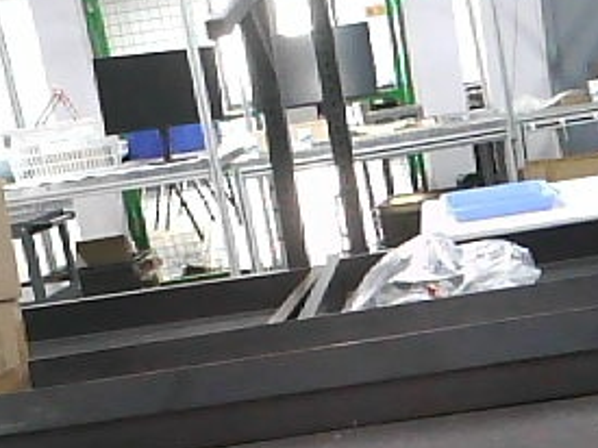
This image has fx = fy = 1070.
depth from camera for point column 551, row 383
Give it in mm. Answer in a sentence. It's roughly 911 mm from the lens.
Would you say point column 22, row 405 or point column 453, row 288 is farther from the camera? Tell me briefly. Point column 453, row 288, I'd say.
Identify the one closer to the camera: point column 109, row 442 or point column 220, row 357. Tell me briefly. Point column 109, row 442.
Given point column 129, row 327 and point column 292, row 383, return the one closer to the camera. Answer in a sentence. Point column 292, row 383 is in front.
Any idea how far point column 109, row 442 is from point column 22, row 405 in mm? Tell me briefly. About 83 mm, straight-line.
how far apart point column 292, row 383 and point column 129, row 327
Give it in mm. Tell me briefly. roughly 951 mm
